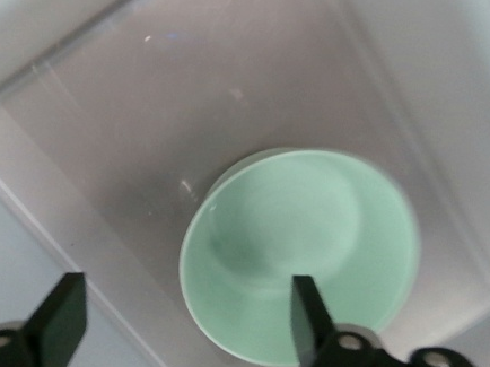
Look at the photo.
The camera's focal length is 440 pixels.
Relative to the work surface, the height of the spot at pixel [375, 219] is 2.2 cm.
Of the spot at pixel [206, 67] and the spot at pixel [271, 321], the spot at pixel [271, 321] is higher.
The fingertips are 9.4 cm off the work surface.
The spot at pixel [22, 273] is 2.0 cm above the work surface.
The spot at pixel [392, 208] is 3.4 cm above the work surface.
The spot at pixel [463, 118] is 2.2 cm above the work surface.
